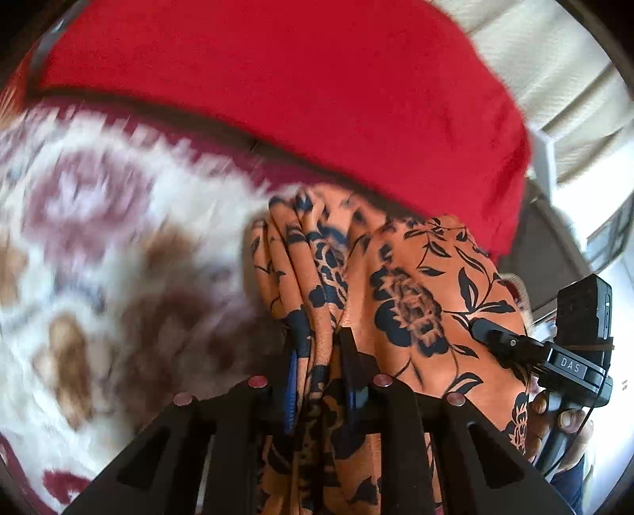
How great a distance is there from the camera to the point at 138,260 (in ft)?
0.495

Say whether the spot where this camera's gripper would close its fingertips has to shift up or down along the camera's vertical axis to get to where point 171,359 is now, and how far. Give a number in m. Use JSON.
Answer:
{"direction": "down", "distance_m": 0.025}

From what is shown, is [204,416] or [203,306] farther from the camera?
[203,306]

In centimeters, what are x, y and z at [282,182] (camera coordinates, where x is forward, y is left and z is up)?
(31.5, 4.4, 11.9)

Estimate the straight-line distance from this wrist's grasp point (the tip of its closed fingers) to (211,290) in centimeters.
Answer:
9.4

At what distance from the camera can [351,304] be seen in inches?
5.83

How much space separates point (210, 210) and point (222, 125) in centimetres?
18.4

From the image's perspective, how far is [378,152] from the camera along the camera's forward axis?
387 mm

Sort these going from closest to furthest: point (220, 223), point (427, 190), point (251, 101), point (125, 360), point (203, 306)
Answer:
point (125, 360) → point (203, 306) → point (220, 223) → point (251, 101) → point (427, 190)

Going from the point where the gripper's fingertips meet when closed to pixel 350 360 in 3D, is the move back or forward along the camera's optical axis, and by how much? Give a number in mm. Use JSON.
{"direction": "back", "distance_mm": 38}

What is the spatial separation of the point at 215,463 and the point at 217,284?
0.154 m

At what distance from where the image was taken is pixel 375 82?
33.3 cm

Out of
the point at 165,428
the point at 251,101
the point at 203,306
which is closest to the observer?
the point at 165,428

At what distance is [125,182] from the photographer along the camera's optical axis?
0.171 meters

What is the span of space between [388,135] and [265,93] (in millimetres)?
227

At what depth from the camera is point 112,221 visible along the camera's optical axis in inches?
5.84

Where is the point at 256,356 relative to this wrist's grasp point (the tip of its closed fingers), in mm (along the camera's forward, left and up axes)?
(35, 42, -29)

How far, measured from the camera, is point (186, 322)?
15.2 cm

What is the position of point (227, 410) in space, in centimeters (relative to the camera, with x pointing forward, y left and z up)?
(6.2, 2.7, -4.3)

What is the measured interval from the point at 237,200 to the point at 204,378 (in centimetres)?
18.3

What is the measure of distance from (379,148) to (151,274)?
39.9 cm

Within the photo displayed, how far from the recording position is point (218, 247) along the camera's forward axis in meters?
0.201

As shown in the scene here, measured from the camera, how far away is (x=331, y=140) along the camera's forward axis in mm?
359

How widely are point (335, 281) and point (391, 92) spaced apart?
0.413 metres

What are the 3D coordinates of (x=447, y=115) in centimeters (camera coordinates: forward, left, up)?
(38.9, -28.9, 33.3)

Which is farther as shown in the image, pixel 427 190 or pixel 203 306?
pixel 427 190

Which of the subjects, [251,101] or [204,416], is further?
[251,101]
